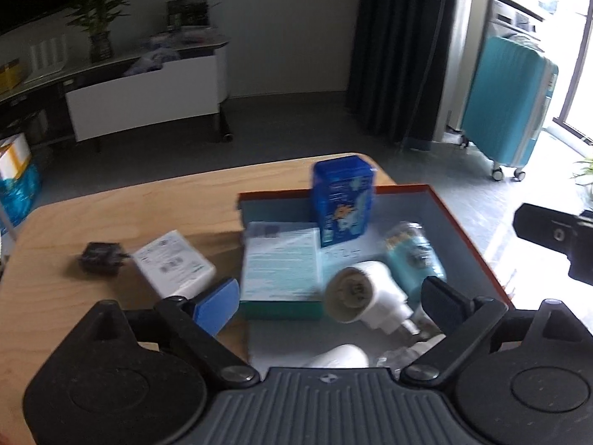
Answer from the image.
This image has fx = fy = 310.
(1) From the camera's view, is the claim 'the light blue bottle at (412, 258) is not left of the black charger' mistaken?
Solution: no
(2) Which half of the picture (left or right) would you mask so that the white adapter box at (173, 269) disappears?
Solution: left
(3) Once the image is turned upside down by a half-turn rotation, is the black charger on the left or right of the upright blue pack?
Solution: right
